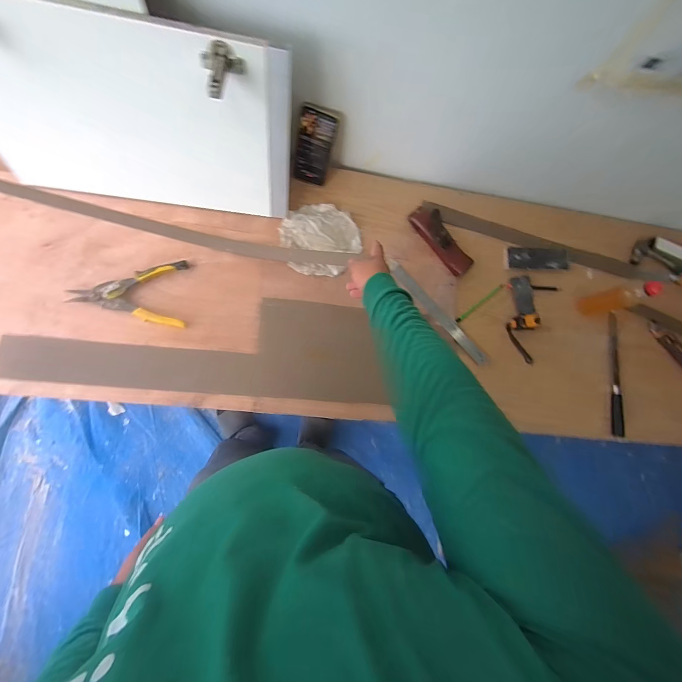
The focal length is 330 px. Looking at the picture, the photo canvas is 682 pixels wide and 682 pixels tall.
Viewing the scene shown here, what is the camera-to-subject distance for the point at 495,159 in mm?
784

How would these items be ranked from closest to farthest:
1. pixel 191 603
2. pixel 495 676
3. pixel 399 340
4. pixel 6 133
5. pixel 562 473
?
pixel 495 676 → pixel 191 603 → pixel 399 340 → pixel 6 133 → pixel 562 473

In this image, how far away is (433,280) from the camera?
2.563ft

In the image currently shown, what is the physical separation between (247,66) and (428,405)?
56.4cm

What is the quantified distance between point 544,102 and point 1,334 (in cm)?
121.6

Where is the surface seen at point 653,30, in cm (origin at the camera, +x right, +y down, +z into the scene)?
(45.0, -44.7, 47.2)

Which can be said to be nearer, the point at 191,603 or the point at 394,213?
the point at 191,603

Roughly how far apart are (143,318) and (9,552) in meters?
1.176

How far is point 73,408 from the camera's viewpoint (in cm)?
120.7

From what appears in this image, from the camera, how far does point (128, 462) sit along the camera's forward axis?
3.977 feet

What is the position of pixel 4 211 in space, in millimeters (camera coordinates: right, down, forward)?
(-689, -265, 670)

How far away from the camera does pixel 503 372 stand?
0.834m

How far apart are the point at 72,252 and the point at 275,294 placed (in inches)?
16.67

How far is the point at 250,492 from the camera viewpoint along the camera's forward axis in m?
0.304

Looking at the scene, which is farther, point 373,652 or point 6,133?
point 6,133

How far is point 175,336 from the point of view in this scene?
0.702 meters

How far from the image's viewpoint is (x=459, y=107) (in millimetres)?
778

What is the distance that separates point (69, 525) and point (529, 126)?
1854 mm

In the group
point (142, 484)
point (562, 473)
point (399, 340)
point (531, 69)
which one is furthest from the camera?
point (562, 473)

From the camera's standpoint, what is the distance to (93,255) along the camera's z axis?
69.0 cm

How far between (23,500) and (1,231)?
3.329ft

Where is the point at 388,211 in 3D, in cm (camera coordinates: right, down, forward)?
(12.3, -34.0, 85.6)

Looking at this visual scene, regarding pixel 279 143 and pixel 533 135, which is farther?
pixel 533 135
